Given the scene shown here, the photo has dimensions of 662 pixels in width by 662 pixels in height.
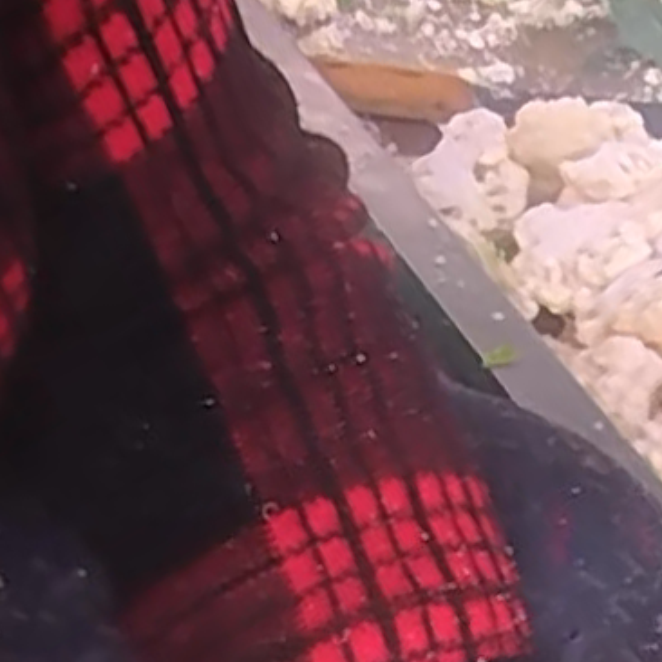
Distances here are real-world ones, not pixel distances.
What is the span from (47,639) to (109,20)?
0.701 ft

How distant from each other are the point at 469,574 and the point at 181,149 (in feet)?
0.422

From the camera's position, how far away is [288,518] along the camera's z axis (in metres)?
0.284

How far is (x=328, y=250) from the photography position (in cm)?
31.8

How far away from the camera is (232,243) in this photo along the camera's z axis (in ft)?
0.981

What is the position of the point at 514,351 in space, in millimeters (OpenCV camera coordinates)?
(80, 9, 489)

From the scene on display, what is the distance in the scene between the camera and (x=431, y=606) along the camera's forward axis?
0.271 m

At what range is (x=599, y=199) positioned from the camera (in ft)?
1.876

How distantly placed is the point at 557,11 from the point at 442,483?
0.646 m

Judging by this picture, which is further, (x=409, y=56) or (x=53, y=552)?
(x=409, y=56)

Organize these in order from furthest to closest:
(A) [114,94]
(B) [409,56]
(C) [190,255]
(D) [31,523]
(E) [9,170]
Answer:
1. (B) [409,56]
2. (D) [31,523]
3. (C) [190,255]
4. (A) [114,94]
5. (E) [9,170]

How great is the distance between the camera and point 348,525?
0.927ft

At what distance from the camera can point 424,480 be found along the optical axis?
29.5 centimetres

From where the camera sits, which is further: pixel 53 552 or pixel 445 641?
pixel 53 552

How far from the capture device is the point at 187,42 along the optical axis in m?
0.271

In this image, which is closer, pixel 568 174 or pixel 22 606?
pixel 22 606

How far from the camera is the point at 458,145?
0.617m

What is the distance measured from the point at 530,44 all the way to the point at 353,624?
25.47 inches

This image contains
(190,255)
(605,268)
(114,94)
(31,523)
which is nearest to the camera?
(114,94)

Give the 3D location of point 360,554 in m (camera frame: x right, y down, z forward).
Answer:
(0.007, 0.055, 0.278)

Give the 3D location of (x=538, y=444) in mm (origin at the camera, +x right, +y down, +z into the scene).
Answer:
(66, 36, 356)

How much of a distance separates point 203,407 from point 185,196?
56 millimetres

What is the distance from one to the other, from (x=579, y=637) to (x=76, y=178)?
0.189m
